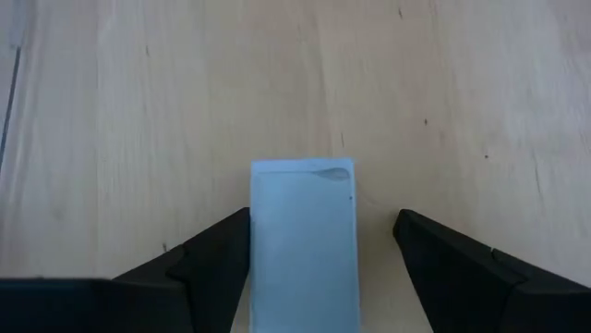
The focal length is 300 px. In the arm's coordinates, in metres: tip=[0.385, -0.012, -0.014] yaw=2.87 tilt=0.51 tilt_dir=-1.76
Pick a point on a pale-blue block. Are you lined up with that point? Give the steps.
Pale-blue block: at (303, 245)
Going straight down, the gripper lands at: (325, 221)
Gap right in the image ≈ -0.008 m
Gap up in the image ≈ -0.007 m
Image right, in the arm's axes = (cos(yaw), sin(yaw)) = (cos(2.87), sin(2.87)) = (-0.963, 0.268)
Image up, in the arm's axes = (-sin(yaw), cos(yaw)) = (-0.268, -0.963)
Move = gap right · image right + gap up · image up = -0.008 · (-0.963, 0.268) + (-0.007) · (-0.268, -0.963) = (0.010, 0.005) m
Goal = tip + move = (0.385, -0.012) + (0.010, 0.005) = (0.395, -0.007) m
Length of the move = √(0.010² + 0.005²) = 0.011 m
Lined up (within 0.02 m)? 0.011 < 0.02, so yes
